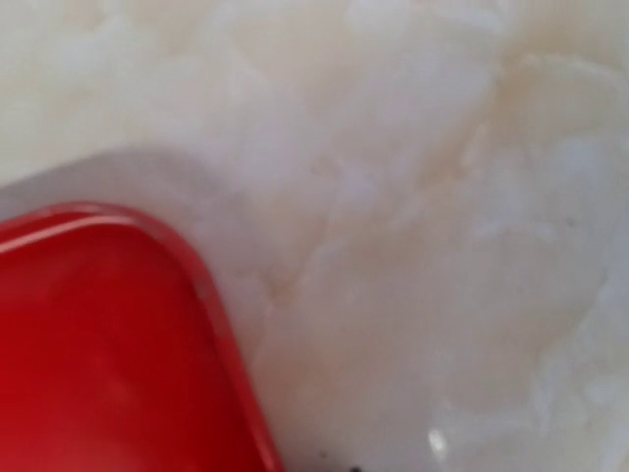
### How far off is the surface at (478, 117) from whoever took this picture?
I'd estimate 9.5 cm.

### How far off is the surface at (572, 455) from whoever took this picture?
I'd estimate 9.9 cm.

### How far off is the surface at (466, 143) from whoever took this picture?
I'd estimate 9.5 cm.

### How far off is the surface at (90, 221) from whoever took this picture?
I'd estimate 9.2 cm.

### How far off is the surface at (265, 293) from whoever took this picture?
I'd estimate 9.5 cm.

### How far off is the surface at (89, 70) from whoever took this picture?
I'd estimate 9.2 cm.

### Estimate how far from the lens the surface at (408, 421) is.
I'd say 9.7 cm.

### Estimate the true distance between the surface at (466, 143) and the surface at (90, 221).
7.5 cm or so.

